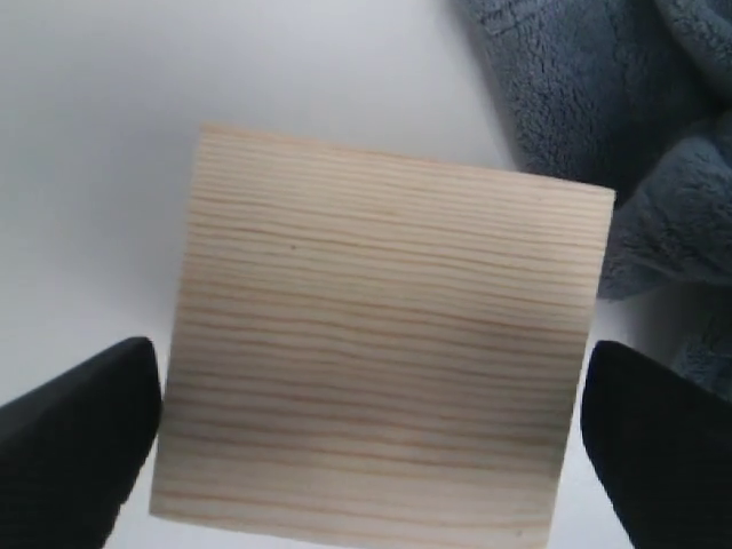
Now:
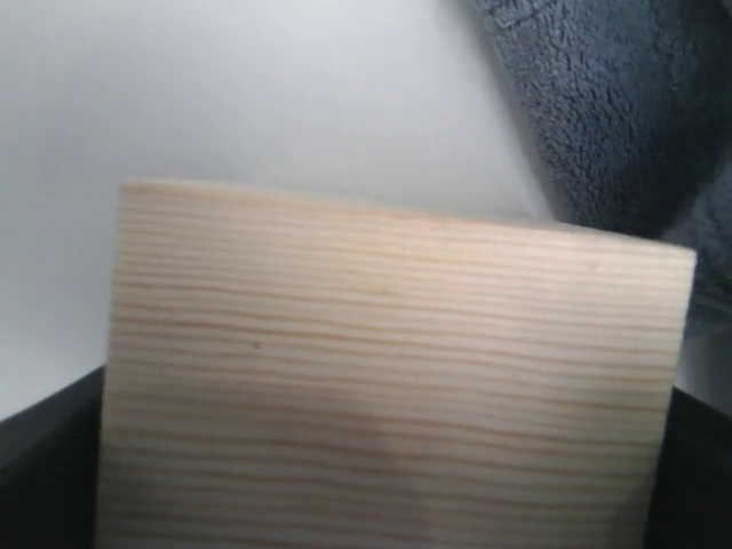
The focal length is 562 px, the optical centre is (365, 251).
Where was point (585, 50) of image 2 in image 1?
[555, 56]
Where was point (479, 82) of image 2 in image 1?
[470, 79]
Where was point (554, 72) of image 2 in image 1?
[530, 73]
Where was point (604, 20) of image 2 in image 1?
[573, 32]
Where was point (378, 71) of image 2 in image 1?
[385, 65]
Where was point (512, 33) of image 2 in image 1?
[498, 40]
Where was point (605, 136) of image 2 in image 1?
[570, 128]
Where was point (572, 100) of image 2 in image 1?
[545, 96]
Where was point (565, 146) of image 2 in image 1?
[537, 135]
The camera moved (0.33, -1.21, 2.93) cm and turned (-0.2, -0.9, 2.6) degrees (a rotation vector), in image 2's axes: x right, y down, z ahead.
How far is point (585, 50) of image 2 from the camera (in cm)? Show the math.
Same point in image 1: (555, 56)
Lens distortion: small
With the camera's turn undone = (555, 56) rotated by (0.2, 0.9, -2.6) degrees = (556, 44)
Disparity in x = 556 - 585 = -29 px
Pixels from centre = 556 - 365 = 191 px
Depth = (focal length · move right - pixels from centre · move ahead) / disparity = (562 · 0.33 - 191 · 2.93) / (-29) = (185.46 - 559.63) / (-29) = -374.17 / (-29) = 12.9 cm
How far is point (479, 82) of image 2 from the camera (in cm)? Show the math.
Same point in image 1: (470, 79)
Lens distortion: small
With the camera's turn undone = (470, 79) rotated by (0.2, 0.9, -2.6) degrees = (471, 72)
Disparity in y = 72 - 82 = -10 px
Pixels from centre = 72 - 251 = -179 px
Depth = (focal length · move down - pixels from centre · move ahead) / disparity = (562 · (-1.21) - (-179) · 2.93) / (-10) = (-680.02 - (-524.47)) / (-10) = -155.55 / (-10) = 15.6 cm
